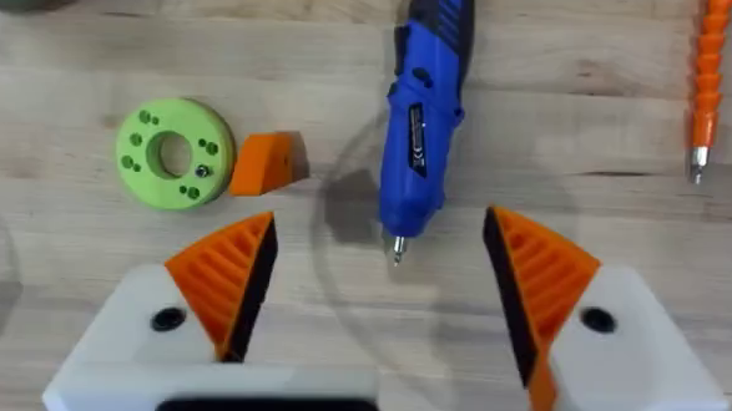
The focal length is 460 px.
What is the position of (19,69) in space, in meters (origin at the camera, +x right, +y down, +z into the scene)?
(-0.283, -0.112, 0.373)

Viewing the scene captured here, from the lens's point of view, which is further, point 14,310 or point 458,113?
point 14,310

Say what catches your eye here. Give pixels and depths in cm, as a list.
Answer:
- screwdriver (420,107): 31.4 cm
- wedge (268,161): 30.2 cm

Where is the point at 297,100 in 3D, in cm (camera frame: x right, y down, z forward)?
(-5.4, -8.4, 36.1)

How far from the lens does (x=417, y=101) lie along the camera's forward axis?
314mm

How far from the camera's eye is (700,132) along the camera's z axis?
333 millimetres

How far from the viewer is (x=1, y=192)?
0.389 metres

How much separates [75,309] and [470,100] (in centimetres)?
37.8

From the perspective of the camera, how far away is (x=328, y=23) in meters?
0.351

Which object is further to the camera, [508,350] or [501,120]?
[508,350]

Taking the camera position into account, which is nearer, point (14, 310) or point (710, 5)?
point (710, 5)

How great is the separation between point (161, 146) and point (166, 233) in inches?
2.87

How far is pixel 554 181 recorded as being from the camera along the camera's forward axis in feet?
1.165

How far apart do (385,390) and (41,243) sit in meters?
0.320

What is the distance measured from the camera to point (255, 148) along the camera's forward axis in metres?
0.308

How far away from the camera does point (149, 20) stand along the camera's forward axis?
0.360 meters

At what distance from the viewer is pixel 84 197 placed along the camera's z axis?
0.384 meters

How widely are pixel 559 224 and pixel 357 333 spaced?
7.33 inches
